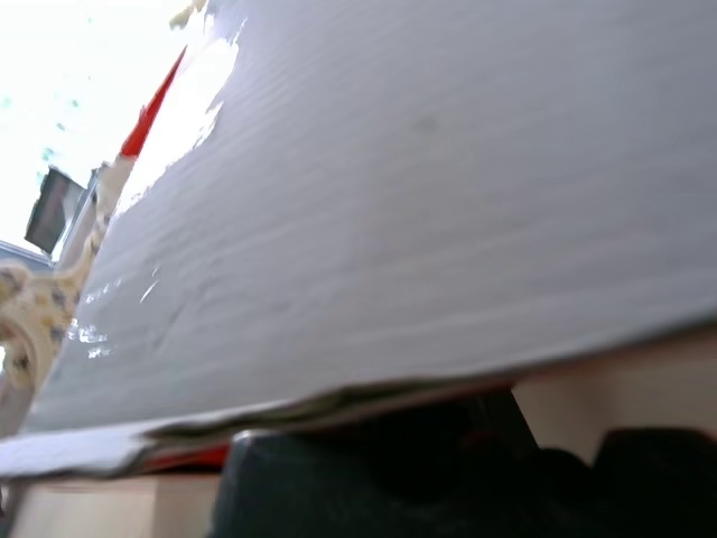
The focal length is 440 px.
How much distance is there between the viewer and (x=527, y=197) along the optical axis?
8.1 cm

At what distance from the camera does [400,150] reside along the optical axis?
0.347 ft

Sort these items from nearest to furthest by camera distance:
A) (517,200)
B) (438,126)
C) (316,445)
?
(316,445) < (517,200) < (438,126)

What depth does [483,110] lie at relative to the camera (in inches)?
3.88

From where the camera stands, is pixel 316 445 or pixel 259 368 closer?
pixel 316 445

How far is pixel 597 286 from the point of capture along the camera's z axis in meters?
0.07

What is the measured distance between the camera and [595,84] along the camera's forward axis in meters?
0.09

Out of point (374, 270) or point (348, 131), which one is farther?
point (348, 131)

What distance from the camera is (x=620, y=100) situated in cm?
8.4

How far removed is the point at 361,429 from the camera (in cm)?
6.2

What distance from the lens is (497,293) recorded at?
77 millimetres

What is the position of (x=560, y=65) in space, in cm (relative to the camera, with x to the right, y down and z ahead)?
(4.5, -4.4, 9.5)

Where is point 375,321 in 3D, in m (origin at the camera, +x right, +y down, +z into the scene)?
(0.004, 0.010, 0.084)

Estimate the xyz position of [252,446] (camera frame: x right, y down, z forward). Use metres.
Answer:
(-0.013, 0.023, 0.055)

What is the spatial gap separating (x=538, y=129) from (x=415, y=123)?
0.104ft

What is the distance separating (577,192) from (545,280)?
17mm

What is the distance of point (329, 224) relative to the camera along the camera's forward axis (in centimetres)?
10.3

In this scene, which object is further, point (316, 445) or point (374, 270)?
point (374, 270)

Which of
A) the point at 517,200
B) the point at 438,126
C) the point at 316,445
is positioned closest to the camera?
the point at 316,445

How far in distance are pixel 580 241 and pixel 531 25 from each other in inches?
2.48

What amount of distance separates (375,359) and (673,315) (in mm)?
46

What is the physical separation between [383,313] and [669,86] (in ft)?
0.22
